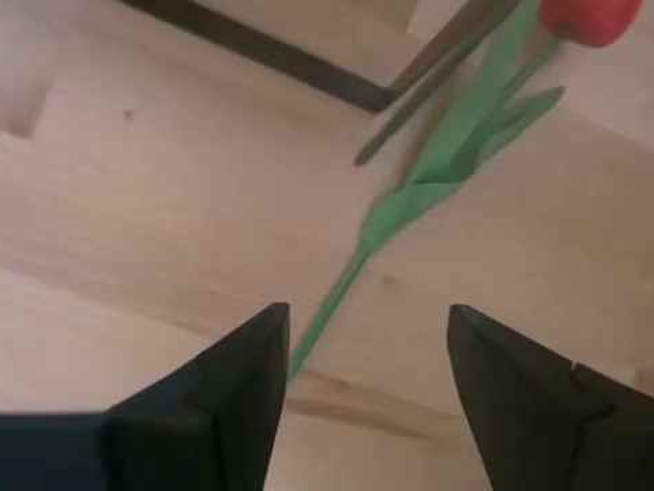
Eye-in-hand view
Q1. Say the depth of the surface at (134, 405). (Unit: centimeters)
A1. Approximately 5.6cm.

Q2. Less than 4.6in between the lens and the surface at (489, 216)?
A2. Nope

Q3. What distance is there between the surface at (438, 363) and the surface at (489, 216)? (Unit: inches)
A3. 2.6in

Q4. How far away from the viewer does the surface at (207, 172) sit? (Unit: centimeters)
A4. Depth: 16.8cm.

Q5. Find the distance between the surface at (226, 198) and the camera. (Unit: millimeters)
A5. Around 170mm.

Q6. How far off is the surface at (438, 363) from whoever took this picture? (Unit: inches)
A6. It's roughly 7.4in from the lens.

